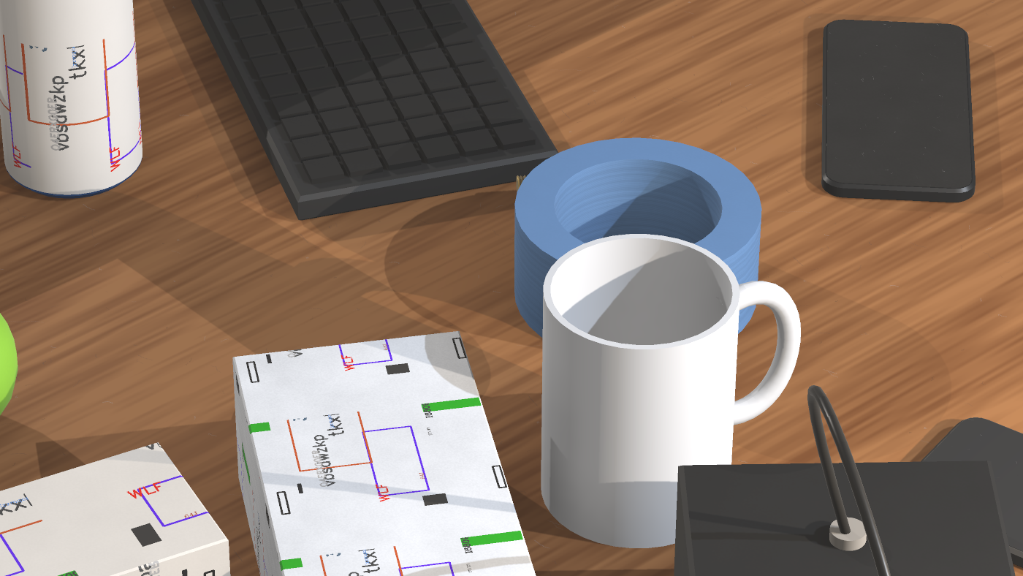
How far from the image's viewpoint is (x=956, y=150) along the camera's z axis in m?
1.782

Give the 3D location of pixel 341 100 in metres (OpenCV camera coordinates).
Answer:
(-0.083, -0.091, 1.800)

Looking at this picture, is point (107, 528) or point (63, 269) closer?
point (107, 528)

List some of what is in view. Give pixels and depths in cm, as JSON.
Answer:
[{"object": "phone", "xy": [896, 112], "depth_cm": 180.9}]

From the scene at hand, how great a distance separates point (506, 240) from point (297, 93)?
145 mm

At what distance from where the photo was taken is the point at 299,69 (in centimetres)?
182.3

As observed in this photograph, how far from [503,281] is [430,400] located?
0.625ft

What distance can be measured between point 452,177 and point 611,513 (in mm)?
268

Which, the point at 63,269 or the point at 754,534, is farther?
the point at 63,269

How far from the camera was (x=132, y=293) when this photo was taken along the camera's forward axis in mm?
1699

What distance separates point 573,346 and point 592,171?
0.210m

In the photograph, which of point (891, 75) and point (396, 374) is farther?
point (891, 75)

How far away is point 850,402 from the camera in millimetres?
1635

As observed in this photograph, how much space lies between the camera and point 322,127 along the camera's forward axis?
178.6cm

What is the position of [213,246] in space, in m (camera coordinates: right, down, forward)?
(-0.139, -0.019, 1.729)

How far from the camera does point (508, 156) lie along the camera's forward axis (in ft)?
5.794

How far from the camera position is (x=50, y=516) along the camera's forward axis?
1452 millimetres

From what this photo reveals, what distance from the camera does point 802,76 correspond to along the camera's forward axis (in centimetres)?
185.0
